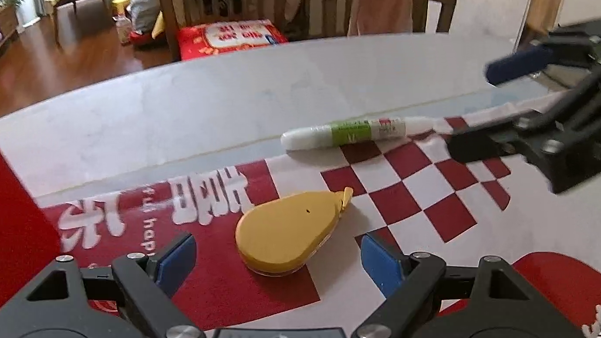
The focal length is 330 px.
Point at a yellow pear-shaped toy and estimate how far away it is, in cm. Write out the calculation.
Location: (276, 235)
Edges: (239, 250), (338, 219)
Span in the image = sqrt((338 - 239)^2 + (250 - 219)^2) = 104 px
Physical span ≈ 6.7 cm
Distance from the camera = focal length * physical span / span in the image = 330 * 6.7 / 104 = 21.3 cm
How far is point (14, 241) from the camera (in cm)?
14.3
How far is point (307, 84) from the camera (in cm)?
35.7
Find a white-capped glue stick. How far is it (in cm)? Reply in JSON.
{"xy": [368, 130], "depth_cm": 27.0}
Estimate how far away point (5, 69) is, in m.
2.127
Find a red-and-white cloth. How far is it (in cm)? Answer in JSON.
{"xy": [446, 208], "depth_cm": 22.2}
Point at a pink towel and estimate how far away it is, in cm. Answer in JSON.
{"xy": [383, 4], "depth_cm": 79.5}
